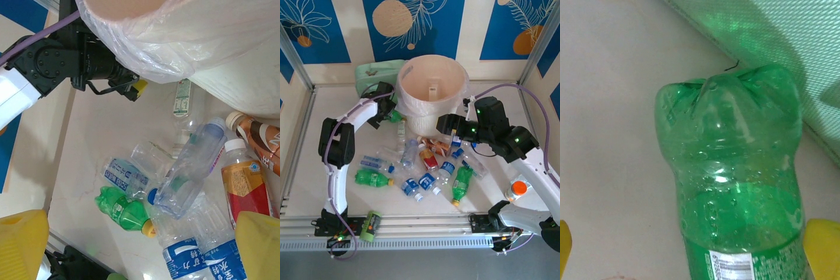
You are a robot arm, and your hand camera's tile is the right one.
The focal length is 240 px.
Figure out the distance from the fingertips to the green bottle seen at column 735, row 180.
2.9 centimeters
